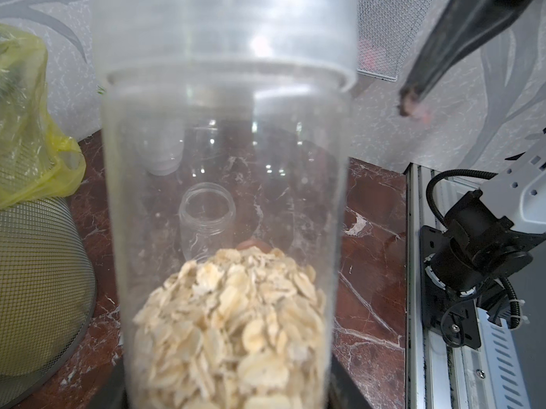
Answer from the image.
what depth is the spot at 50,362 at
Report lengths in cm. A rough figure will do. Around 26 cm.
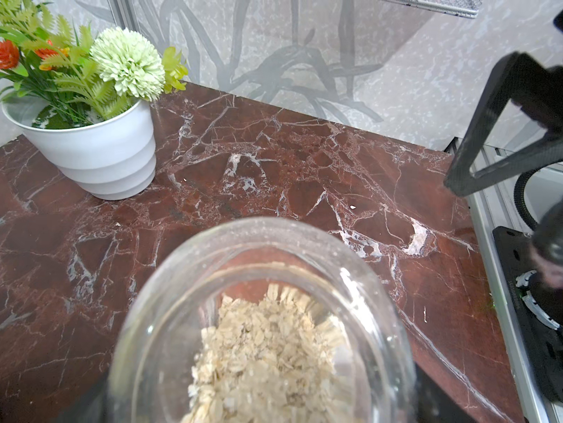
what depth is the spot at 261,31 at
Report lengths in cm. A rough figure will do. Around 45 cm.
